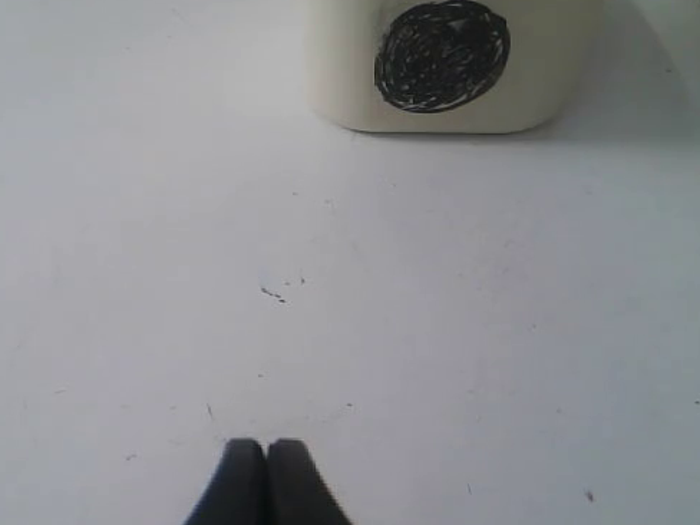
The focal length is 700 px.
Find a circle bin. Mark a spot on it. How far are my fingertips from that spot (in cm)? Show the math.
Where the fingertips would meet: pixel (265, 490), depth ≈ 12.0 cm
Circle bin: pixel (445, 53), depth ≈ 36.0 cm
Ahead = object depth − fingertip depth = 36.0 − 12.0 = 24.0 cm
Right of the fingertips ≈ 9.5 cm
Down from the fingertips ≈ -15.8 cm
Distance = √(ahead² + right² + down²) = √(24.0² + 9.5² + (-15.8)²) = 30.3 cm
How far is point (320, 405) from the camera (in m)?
0.276
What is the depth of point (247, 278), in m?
0.328
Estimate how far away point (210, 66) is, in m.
0.468
